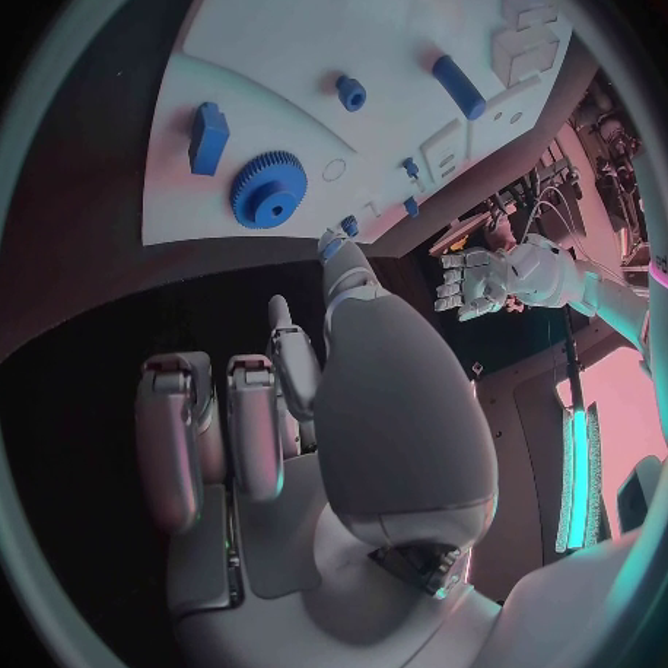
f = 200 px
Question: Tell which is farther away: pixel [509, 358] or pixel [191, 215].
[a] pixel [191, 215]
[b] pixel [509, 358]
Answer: b

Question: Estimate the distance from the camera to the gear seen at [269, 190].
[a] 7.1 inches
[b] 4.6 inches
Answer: b

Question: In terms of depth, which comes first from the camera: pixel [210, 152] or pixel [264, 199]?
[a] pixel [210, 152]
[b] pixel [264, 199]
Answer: a

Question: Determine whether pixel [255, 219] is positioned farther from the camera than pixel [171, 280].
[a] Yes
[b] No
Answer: b

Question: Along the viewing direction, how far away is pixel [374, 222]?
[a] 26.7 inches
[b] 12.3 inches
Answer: b

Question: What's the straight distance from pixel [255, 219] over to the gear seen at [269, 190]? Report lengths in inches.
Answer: 0.8 inches.

